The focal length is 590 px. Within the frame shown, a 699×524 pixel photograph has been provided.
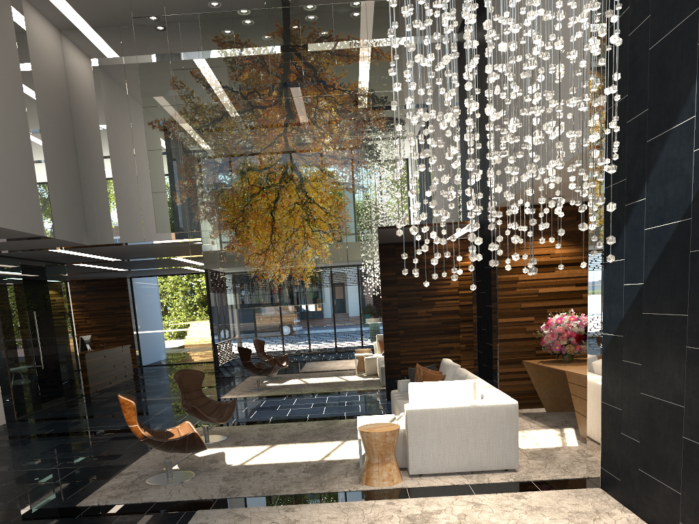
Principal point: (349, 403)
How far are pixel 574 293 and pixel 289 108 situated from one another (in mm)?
4691

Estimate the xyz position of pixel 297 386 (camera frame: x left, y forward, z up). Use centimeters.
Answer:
(85, 975, 28)

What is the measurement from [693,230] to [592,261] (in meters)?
1.47

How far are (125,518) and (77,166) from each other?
6.68m

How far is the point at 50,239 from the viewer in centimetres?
843

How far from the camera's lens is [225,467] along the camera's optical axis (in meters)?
6.32

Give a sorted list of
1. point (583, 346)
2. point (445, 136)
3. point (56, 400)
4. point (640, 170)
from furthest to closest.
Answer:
1. point (56, 400)
2. point (445, 136)
3. point (583, 346)
4. point (640, 170)

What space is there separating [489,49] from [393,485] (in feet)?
11.3

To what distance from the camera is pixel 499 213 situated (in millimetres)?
3836

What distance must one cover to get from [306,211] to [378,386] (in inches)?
118

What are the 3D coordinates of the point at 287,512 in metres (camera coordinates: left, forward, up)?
(0.51, 4.82, -0.90)

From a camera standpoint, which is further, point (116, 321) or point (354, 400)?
point (116, 321)

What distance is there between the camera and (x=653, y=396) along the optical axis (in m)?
3.97

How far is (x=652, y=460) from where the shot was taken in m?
4.03

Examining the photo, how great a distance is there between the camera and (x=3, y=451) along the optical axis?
25.6ft

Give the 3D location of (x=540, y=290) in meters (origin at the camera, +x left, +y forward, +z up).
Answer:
(-2.62, 8.09, 1.55)

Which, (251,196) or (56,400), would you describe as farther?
(56,400)

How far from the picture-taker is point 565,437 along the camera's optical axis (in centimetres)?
670

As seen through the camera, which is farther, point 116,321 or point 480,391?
point 116,321

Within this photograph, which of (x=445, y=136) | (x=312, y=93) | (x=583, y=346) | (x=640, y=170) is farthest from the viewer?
(x=445, y=136)

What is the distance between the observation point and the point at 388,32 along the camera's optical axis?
129 inches

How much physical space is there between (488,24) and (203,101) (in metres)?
6.39

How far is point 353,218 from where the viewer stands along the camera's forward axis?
8393 mm
